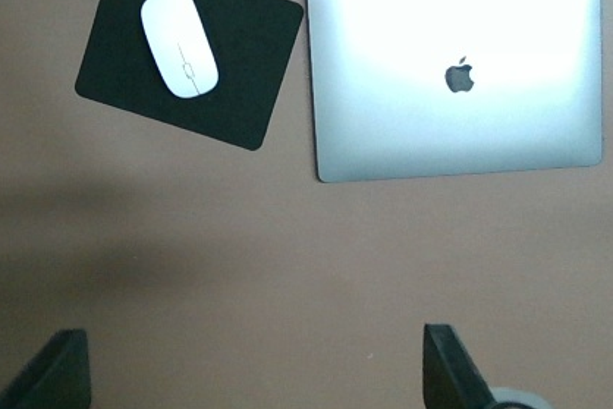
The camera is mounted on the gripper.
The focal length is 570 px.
How far away is the white mouse @ <181, 50> from the hand's fingertips in inches? 18 inches
